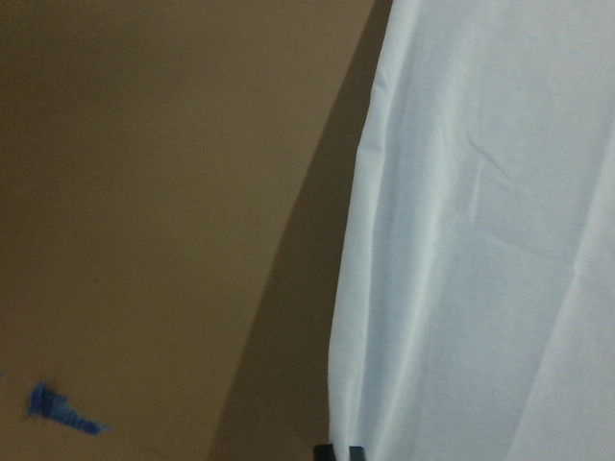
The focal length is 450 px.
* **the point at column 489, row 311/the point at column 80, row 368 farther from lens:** point at column 489, row 311
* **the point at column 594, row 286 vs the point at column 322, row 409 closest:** point at column 322, row 409
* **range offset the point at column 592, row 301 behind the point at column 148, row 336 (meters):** 0.036
